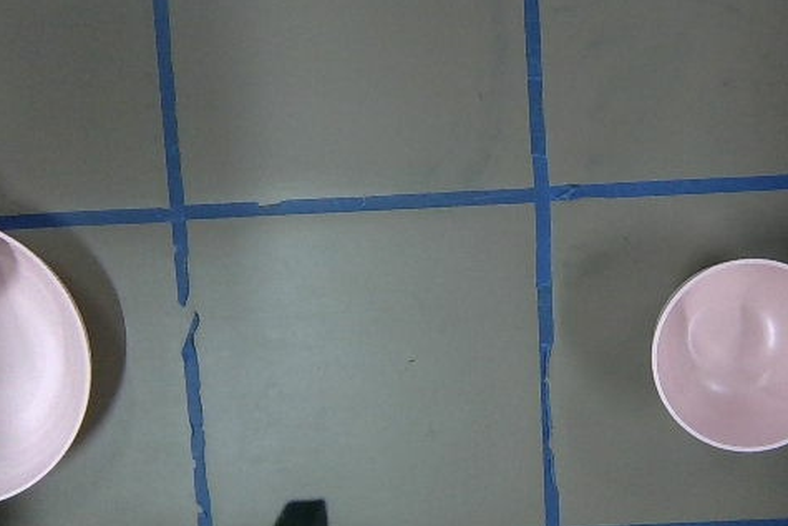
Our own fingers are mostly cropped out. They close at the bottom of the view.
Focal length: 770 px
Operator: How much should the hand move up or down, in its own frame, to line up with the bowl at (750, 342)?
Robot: Down: 5.2 cm
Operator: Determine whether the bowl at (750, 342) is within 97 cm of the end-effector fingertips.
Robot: Yes
